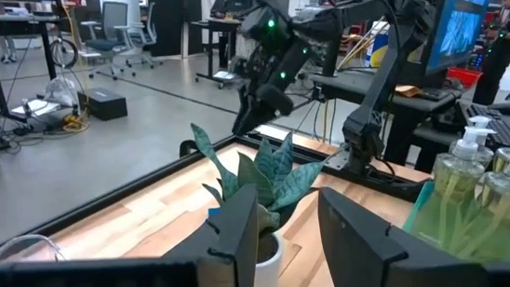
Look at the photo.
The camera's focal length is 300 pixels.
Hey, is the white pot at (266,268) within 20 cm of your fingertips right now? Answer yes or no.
No
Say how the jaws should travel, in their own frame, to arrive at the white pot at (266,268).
Left: 0.8 cm, down: 22.9 cm, forward: 21.9 cm
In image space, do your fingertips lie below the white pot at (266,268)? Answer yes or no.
No
